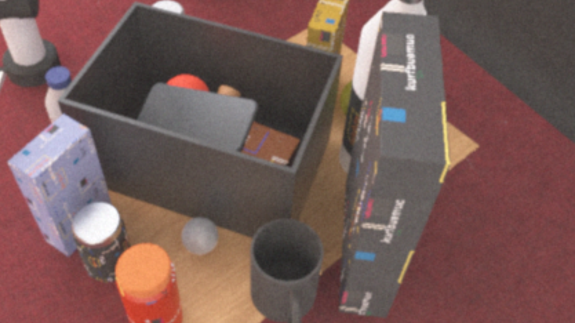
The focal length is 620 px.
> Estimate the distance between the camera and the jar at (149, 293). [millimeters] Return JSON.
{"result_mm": 637}
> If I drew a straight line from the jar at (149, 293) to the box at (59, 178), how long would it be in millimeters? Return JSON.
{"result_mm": 177}
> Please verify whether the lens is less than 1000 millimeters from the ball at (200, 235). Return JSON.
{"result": true}
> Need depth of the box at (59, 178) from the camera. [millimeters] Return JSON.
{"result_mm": 702}
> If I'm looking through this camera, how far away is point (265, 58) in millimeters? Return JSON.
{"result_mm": 845}
